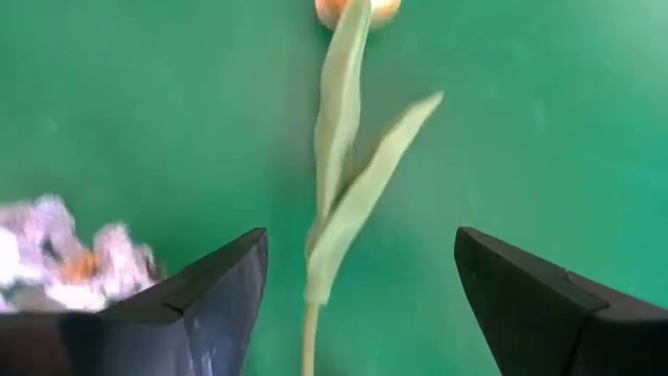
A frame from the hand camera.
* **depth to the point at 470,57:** 16 cm
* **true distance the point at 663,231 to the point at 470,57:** 13 cm
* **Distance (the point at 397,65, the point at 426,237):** 8 cm
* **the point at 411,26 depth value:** 16 cm
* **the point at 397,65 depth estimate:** 16 cm
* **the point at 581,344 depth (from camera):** 6 cm
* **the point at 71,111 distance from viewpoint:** 14 cm
